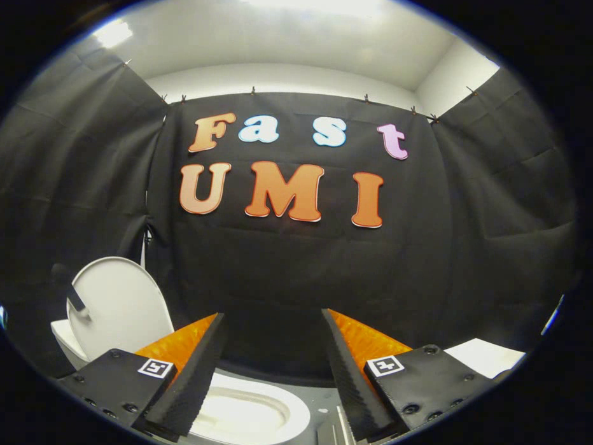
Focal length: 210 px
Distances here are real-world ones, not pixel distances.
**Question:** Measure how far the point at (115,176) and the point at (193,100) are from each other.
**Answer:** around 94.1 centimeters

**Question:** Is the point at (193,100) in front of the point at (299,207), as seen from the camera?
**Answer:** no

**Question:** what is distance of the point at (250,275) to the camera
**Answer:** around 106.4 centimeters

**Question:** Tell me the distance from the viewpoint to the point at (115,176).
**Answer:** around 82.6 centimeters

